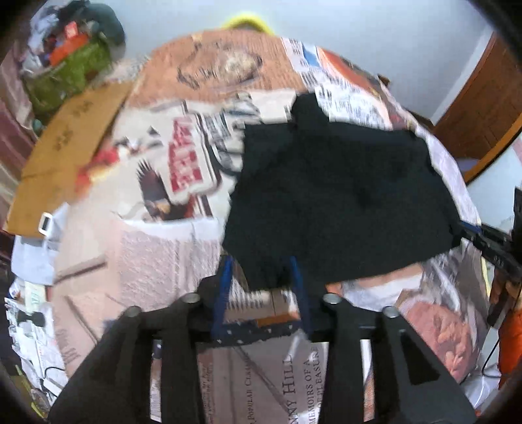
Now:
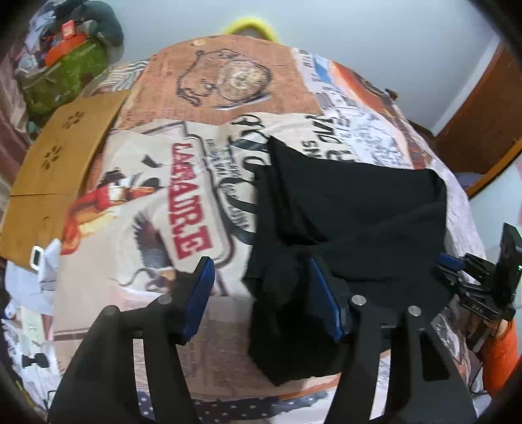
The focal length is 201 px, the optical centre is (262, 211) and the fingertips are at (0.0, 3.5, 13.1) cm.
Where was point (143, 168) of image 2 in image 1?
[147, 135]
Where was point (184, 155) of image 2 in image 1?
[183, 125]
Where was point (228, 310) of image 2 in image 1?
[212, 230]
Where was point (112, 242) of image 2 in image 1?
[118, 185]
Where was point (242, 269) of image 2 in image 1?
[226, 197]
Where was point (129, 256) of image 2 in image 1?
[130, 194]
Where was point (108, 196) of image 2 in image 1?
[116, 155]
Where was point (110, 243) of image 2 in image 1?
[116, 186]
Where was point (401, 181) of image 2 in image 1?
[375, 137]
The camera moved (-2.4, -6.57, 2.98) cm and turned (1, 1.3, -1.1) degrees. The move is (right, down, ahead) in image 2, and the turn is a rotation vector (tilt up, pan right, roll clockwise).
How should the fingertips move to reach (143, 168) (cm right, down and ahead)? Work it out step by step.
In image 1: (147, 135)
Lens distortion: too large to triangulate
Depth ≈ 27.5 cm
Right of the camera ≈ -19.0 cm
Down from the camera ≈ -6.9 cm
From the fingertips = (right, down, depth) - fingertips = (-19.0, -6.9, 27.5) - (0.0, 3.5, 13.1) = (-19.0, -10.4, 14.4) cm
Would closing now pinch that exact spot? no
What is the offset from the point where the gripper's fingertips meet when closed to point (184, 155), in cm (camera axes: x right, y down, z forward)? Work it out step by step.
In image 1: (183, 125)
Lens distortion: too large to triangulate
Depth ≈ 31.5 cm
Right of the camera ≈ -13.2 cm
Down from the camera ≈ -9.7 cm
From the fingertips = (right, down, depth) - fingertips = (-13.2, -9.7, 31.5) - (0.0, 3.5, 13.1) = (-13.2, -13.2, 18.4) cm
Would closing now pinch that exact spot? no
